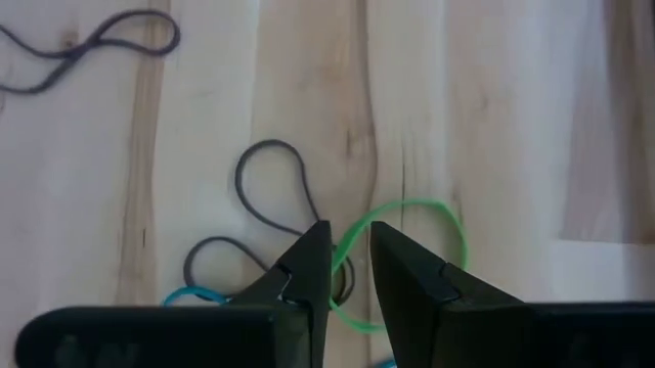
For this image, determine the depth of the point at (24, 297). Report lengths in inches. Roughly 5.7 inches.
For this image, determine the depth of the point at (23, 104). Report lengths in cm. I'd say 15.6 centimetres.
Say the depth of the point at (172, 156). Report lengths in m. It's 0.151 metres away.
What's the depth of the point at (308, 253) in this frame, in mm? About 82 millimetres from the camera.
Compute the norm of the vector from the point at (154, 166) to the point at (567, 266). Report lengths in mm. It comes to 186 millimetres.
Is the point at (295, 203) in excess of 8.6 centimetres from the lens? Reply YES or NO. YES
